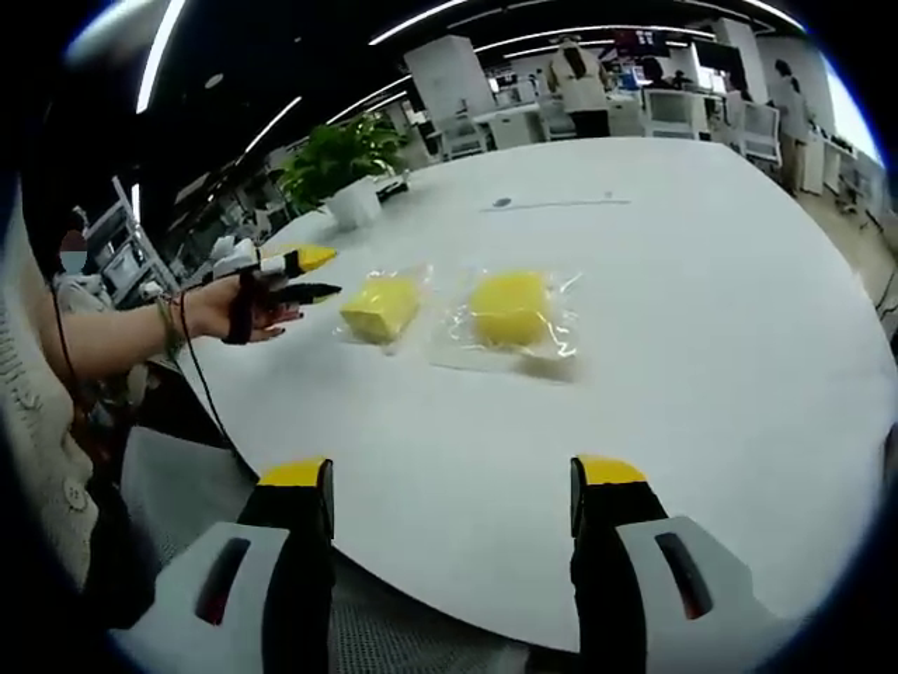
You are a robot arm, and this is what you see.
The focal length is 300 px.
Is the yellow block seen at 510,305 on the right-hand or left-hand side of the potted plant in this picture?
right

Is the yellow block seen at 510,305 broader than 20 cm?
Nope

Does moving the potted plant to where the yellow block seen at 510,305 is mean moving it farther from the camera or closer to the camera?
closer

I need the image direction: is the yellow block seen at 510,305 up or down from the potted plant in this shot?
down

